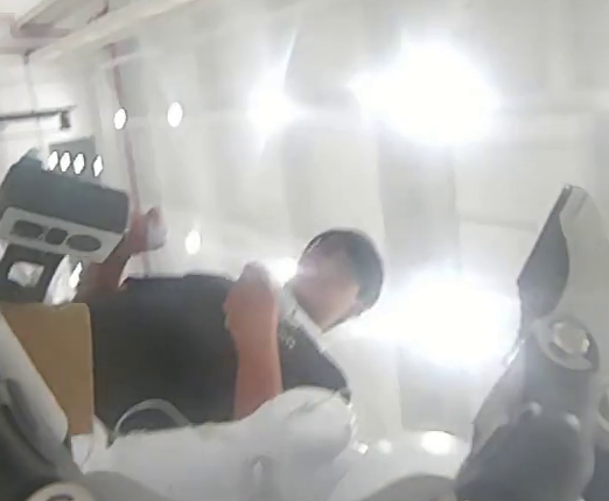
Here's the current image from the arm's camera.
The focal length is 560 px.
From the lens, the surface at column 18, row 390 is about 7.6 centimetres away.
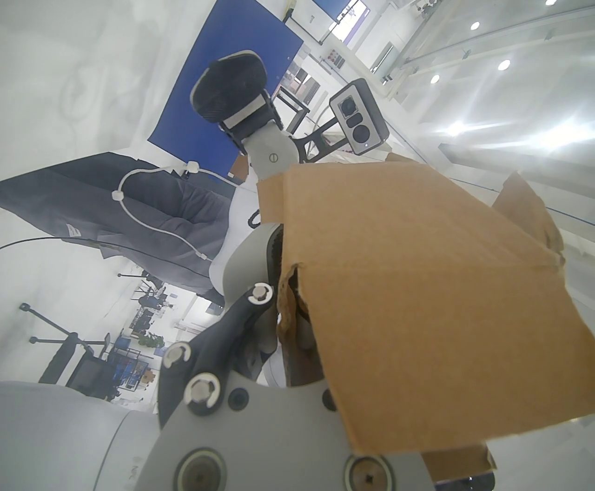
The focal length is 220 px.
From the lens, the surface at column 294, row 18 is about 438.4 centimetres away.
